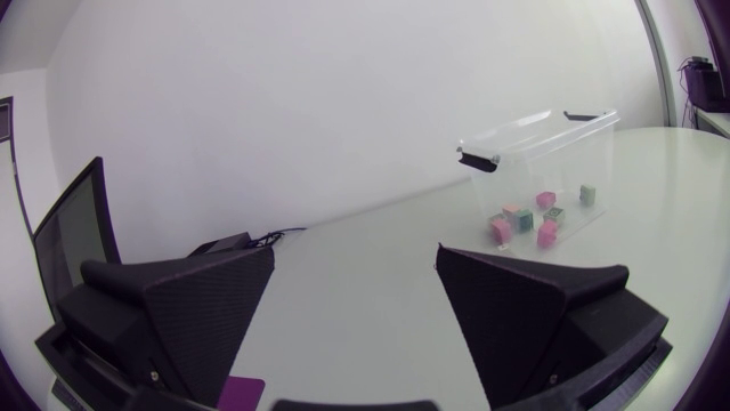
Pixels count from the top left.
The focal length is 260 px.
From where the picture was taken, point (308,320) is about 0.375 meters away.
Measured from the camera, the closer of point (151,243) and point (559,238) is point (559,238).
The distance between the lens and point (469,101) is 0.674 meters.
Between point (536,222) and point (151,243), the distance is 1.422 meters.
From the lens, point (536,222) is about 0.342 meters away.
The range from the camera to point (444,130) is 0.705 meters.
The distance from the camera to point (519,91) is 0.645 meters.
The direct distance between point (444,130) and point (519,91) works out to 0.291 meters.
